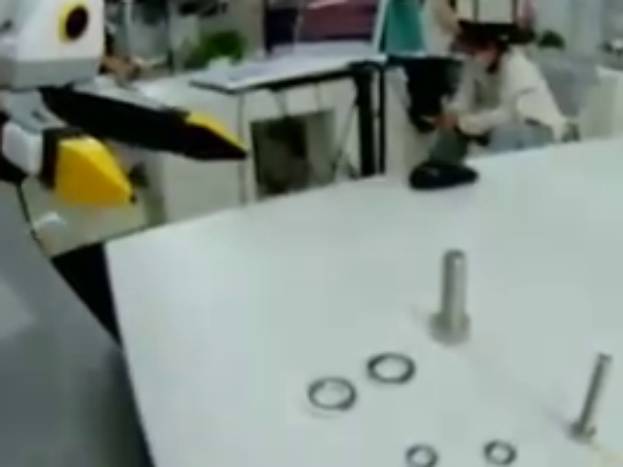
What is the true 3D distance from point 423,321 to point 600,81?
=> approx. 3.206 meters
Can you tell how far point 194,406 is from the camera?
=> approx. 0.312 meters
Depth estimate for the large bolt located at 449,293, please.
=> approx. 0.346 meters
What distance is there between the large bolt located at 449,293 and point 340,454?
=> approx. 0.143 meters
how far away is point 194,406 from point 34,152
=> approx. 0.188 meters
